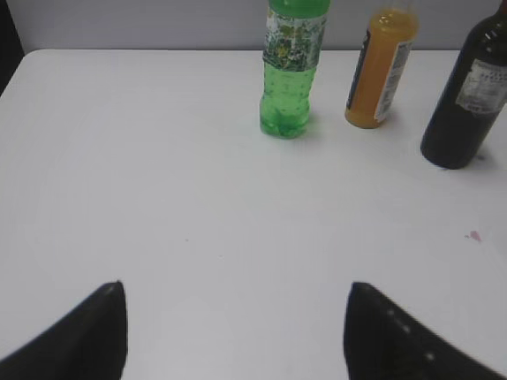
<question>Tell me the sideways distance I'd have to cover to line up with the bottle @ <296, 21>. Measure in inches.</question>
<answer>Right 2.5 in.</answer>
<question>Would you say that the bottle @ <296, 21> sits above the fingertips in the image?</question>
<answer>Yes.</answer>
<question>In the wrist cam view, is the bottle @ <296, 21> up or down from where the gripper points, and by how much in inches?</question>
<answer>Up 3.4 in.</answer>
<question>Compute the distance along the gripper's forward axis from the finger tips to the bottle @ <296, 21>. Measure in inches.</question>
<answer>14.3 in.</answer>
